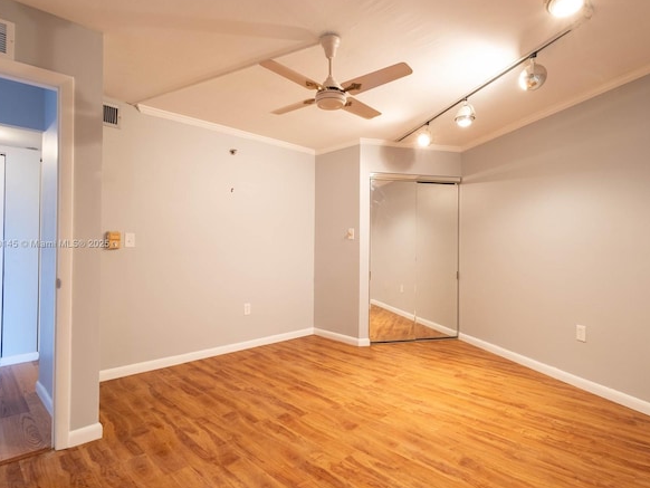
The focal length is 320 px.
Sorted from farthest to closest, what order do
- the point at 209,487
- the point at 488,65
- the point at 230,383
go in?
1. the point at 230,383
2. the point at 488,65
3. the point at 209,487

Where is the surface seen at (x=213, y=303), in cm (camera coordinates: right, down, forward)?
(-128, 68, 367)

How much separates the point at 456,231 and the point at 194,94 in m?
3.58

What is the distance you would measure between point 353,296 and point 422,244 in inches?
48.4

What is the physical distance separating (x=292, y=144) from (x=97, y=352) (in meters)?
3.24

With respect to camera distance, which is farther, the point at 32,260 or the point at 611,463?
the point at 32,260

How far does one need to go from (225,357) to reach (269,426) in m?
1.54

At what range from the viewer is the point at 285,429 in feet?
7.30

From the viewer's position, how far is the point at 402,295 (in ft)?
14.4

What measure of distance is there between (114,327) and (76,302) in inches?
46.9

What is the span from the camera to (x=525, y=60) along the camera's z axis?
2.29m

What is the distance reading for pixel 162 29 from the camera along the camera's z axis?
6.64 feet

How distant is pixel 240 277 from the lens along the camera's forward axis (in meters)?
3.91

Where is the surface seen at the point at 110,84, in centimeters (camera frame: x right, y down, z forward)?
(-183, -136, 272)

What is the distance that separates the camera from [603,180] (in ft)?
9.08

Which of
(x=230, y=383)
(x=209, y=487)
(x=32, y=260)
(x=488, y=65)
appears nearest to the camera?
(x=209, y=487)

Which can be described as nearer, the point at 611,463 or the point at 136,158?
the point at 611,463

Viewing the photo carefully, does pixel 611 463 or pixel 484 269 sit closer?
pixel 611 463

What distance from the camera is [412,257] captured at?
4422mm

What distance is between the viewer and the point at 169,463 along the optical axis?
1.87m

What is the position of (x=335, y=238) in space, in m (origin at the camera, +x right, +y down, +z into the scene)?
(0.14, -0.07, 4.39)

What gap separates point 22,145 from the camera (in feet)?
11.4

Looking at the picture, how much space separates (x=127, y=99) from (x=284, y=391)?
306cm
